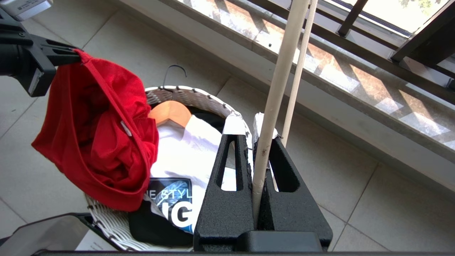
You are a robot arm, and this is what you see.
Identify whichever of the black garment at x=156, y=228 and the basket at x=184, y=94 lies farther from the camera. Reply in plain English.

Looks like the basket.

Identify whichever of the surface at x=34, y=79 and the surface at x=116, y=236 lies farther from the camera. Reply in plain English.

Looks like the surface at x=116, y=236.

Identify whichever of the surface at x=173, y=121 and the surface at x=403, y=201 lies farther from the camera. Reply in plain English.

Looks like the surface at x=403, y=201.

